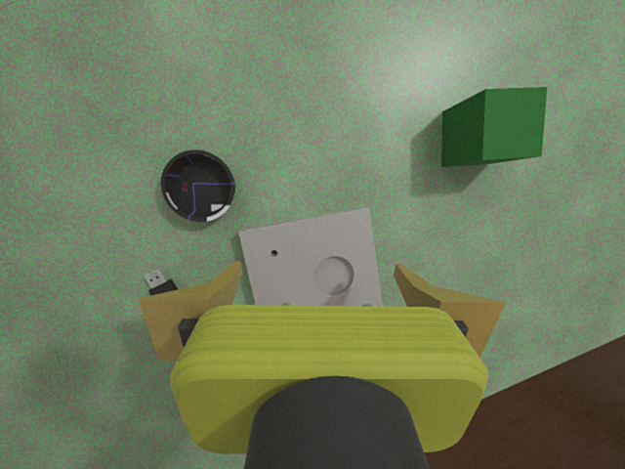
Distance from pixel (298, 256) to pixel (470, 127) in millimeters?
158 millimeters
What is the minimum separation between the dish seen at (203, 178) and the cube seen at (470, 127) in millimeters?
173 millimeters
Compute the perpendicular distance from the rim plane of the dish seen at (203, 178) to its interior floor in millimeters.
13 millimeters
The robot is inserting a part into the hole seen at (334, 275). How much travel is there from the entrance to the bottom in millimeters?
5 millimeters
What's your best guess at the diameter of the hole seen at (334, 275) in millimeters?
34 millimeters
